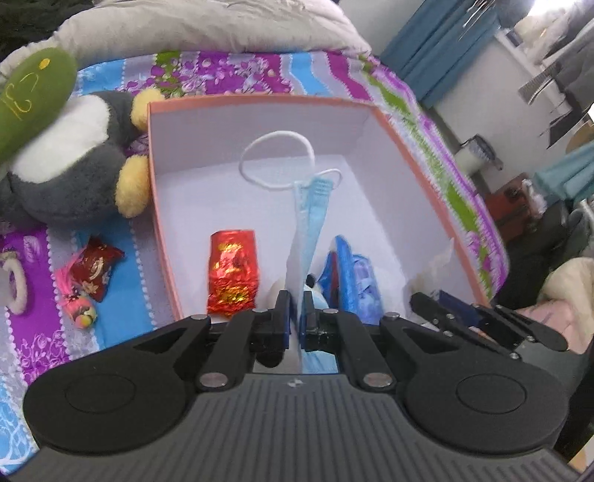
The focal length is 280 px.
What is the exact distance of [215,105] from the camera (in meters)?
0.265

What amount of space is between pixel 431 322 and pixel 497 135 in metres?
2.100

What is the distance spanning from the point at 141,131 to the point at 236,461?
31.7 centimetres

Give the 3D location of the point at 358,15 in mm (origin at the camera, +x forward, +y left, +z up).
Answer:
(1412, -420, 1471)

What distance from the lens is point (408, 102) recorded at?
2.107 feet

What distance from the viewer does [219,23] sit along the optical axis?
1.299 feet

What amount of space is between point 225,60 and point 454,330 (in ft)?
1.762

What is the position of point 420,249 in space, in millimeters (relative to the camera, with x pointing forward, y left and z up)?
(349, -166, -22)

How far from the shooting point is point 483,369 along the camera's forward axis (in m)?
0.054

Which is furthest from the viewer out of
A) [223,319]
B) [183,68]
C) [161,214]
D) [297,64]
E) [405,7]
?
[405,7]

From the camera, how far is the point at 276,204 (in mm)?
367

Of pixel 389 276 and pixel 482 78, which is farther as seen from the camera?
pixel 482 78

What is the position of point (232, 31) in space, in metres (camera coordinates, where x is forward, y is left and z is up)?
(0.418, 0.122, 0.384)

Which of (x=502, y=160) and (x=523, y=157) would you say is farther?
(x=502, y=160)

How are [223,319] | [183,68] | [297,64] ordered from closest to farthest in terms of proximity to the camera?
[223,319]
[183,68]
[297,64]

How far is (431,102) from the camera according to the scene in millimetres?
1848

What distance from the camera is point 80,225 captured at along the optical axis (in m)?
0.209

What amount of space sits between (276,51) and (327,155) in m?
0.283

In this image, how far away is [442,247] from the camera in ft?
1.032

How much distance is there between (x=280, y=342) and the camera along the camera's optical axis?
0.307ft

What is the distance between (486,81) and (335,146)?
6.393ft

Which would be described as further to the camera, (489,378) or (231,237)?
(231,237)

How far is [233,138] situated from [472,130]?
2.120 metres
